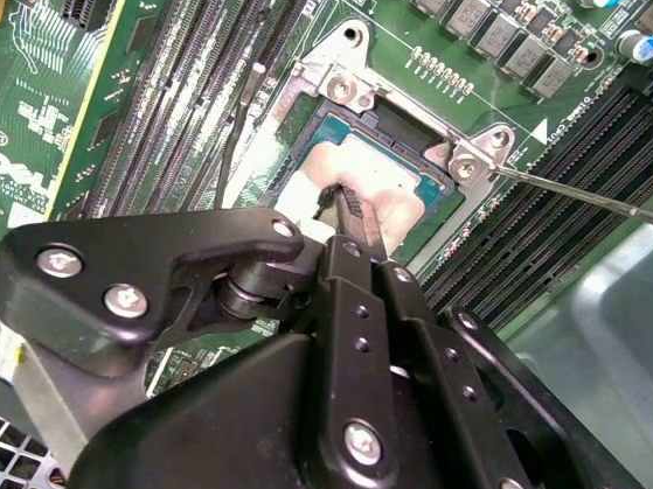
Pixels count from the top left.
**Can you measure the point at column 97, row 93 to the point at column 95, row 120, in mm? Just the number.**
11

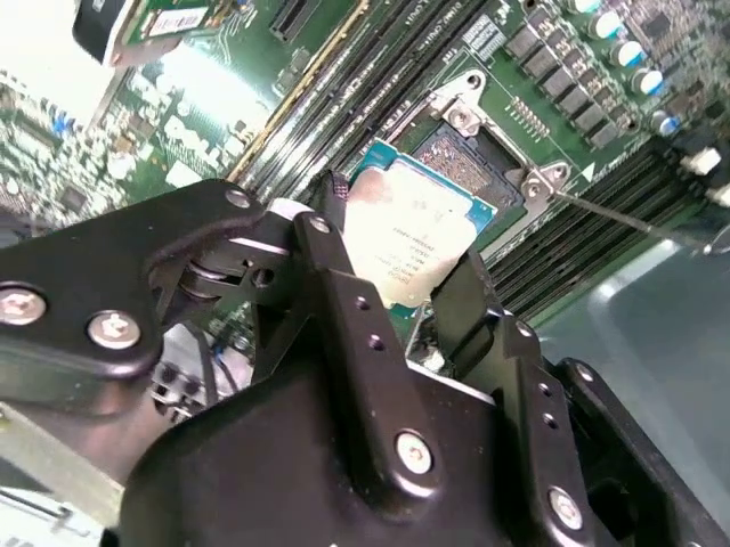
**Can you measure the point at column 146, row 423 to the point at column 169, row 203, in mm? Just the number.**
47

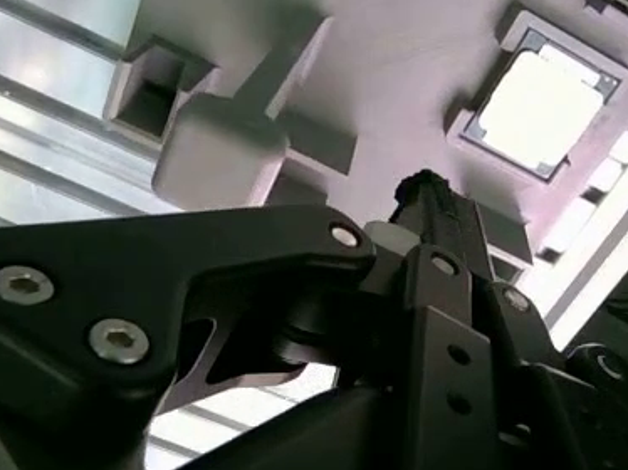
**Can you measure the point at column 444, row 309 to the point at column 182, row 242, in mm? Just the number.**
42

